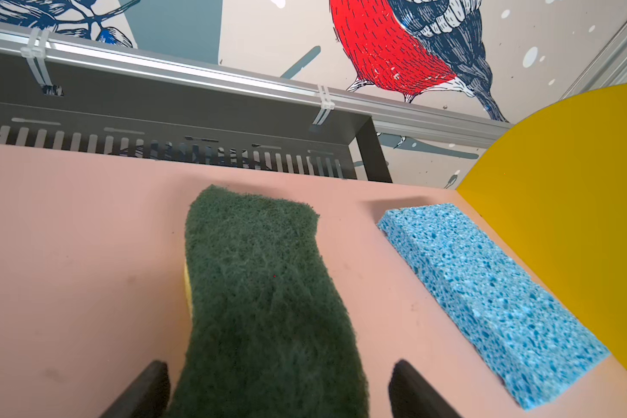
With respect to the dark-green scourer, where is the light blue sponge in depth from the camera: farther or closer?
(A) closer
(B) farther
B
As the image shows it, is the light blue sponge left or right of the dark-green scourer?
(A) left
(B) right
B
